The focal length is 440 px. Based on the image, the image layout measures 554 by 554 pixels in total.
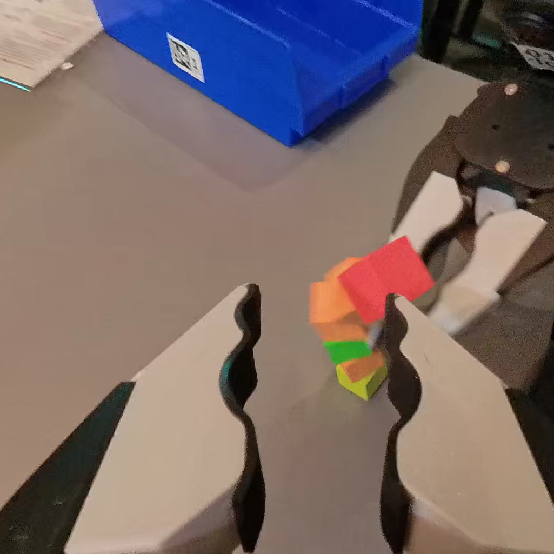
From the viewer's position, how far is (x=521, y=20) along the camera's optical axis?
16.7cm

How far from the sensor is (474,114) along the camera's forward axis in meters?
0.230

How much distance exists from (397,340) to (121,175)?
0.368 m

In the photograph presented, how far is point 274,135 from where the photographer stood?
17.99 inches

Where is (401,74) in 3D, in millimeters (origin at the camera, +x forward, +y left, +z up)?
(538, -151, 234)

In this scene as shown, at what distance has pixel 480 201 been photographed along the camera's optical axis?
9.33 inches

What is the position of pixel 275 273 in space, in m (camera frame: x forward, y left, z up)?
(0.366, -0.002, 0.000)

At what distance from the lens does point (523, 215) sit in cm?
20.5

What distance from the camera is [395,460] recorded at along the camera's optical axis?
0.234 ft

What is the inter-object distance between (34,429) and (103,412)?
0.245 m

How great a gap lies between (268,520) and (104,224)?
0.272 metres

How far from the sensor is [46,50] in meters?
0.526

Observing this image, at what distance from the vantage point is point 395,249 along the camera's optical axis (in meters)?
0.186

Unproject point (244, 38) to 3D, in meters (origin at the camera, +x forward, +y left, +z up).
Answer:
(0.394, 0.022, 0.190)

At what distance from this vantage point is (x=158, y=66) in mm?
523

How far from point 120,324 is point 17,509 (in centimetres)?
27.7
